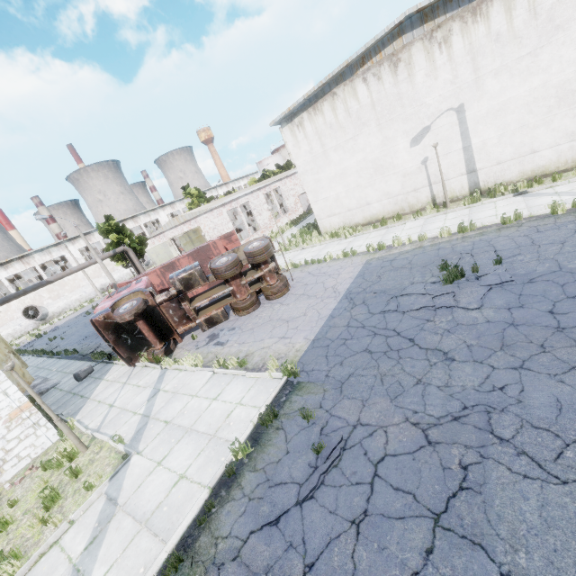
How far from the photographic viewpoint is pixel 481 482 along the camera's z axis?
158 inches

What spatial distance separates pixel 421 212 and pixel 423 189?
1467 millimetres

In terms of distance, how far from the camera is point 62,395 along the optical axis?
1359 centimetres

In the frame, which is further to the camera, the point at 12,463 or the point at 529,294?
the point at 12,463

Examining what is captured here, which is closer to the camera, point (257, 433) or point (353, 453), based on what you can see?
point (353, 453)

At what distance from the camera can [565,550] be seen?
316 centimetres

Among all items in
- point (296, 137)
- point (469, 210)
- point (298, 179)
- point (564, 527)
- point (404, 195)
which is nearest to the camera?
point (564, 527)

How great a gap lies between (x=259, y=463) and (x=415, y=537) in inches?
119

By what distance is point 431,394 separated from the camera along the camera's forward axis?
5582 mm

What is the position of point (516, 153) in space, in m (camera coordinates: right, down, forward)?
(10.79, -6.36, 13.62)

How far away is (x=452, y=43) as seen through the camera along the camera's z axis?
506 inches

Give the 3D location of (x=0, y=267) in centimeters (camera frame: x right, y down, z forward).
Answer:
(-3888, -274, 3894)

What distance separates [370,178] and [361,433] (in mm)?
15555

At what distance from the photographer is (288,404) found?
6934 mm

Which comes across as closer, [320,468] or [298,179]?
[320,468]

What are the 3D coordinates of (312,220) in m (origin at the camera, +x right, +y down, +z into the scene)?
(2.51, -6.81, 29.23)

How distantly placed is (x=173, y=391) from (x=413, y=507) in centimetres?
797

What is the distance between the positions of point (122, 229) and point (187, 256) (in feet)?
74.2

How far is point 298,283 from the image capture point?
1436 cm

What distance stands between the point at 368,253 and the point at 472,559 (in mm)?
11914

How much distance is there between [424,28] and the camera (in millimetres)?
13039

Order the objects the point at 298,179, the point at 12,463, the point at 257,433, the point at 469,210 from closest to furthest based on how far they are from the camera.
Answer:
1. the point at 257,433
2. the point at 12,463
3. the point at 469,210
4. the point at 298,179

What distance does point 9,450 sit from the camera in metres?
9.02
